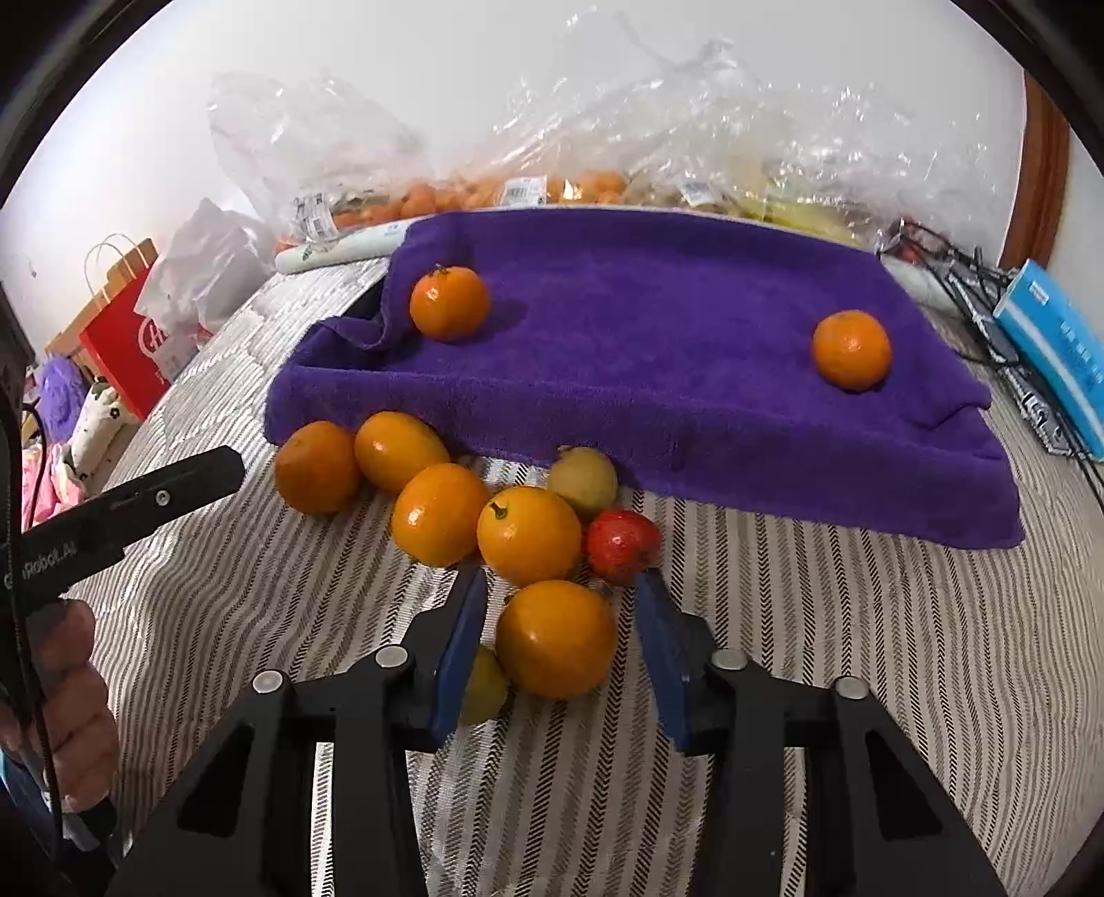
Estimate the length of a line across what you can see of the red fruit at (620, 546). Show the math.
Real size ≈ 2.3 cm
Opposite edges: (601, 577), (642, 515)
Size in the image = √((642 - 601)² + (577 - 515)²) = 74 px
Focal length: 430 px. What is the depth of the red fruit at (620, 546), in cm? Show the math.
Distance = focal length × real size / size in the image = 430 × 2.3 / 74 = 13.4 cm
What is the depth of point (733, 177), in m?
0.27
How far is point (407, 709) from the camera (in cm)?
6.6
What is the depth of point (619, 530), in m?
0.13
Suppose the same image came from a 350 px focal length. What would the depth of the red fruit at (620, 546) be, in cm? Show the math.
Distance = focal length × real size / size in the image = 350 × 2.3 / 74 = 10.9 cm
